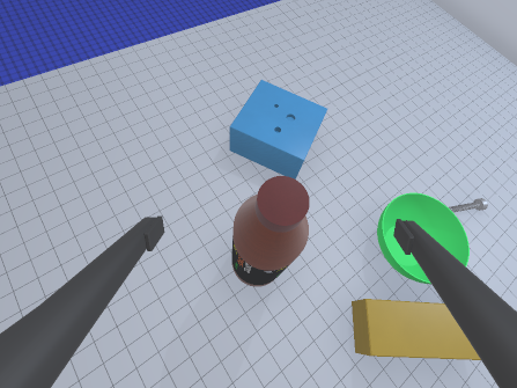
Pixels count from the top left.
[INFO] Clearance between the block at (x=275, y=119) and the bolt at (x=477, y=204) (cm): 19
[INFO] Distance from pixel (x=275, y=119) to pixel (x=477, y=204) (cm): 28
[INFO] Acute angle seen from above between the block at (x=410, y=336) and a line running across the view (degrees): 4
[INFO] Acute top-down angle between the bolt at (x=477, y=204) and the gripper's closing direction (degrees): 13
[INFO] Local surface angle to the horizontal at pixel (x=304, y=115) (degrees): 0
